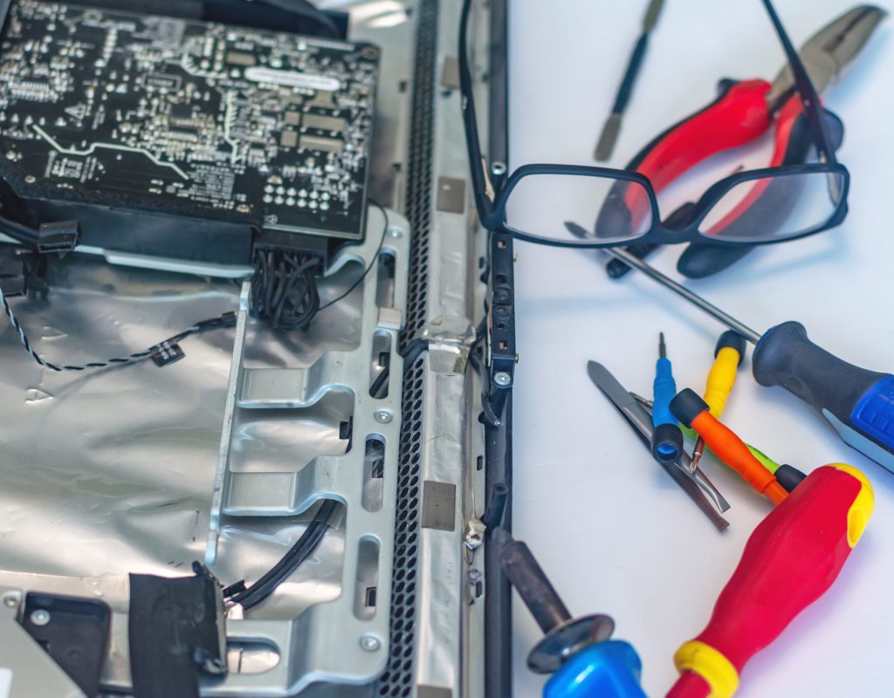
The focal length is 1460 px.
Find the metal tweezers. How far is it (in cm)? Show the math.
Location: (643, 433)
Edges: (588, 363), (728, 525)
Size in the image = sqrt((728 - 588)^2 + (525 - 363)^2) = 214 px
Real size: about 8.3 cm
Depth = focal length * real size / size in the image = 1460 * 8.3 / 214 = 56.6 cm
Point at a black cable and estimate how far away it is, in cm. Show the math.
Location: (289, 558)
Edges: (243, 607), (337, 503)
Size in the image = sqrt((337 - 243)^2 + (607 - 503)^2) = 140 px
Real size: about 5.0 cm
Depth = focal length * real size / size in the image = 1460 * 5.0 / 140 = 52.1 cm
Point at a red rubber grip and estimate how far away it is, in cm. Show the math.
Location: (785, 565)
Edges: (722, 653), (848, 473)
Size in the image = sqrt((848 - 722)^2 + (653 - 473)^2) = 220 px
Real size: about 7.6 cm
Depth = focal length * real size / size in the image = 1460 * 7.6 / 220 = 50.4 cm
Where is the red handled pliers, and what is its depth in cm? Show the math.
Location: (746, 127)
Edges: (618, 276), (869, 7)
Size in the image = sqrt((869 - 618)^2 + (276 - 7)^2) = 368 px
Real size: about 16.2 cm
Depth = focal length * real size / size in the image = 1460 * 16.2 / 368 = 64.3 cm
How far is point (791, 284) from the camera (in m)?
0.619
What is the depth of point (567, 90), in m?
0.695
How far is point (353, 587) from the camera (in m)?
0.502
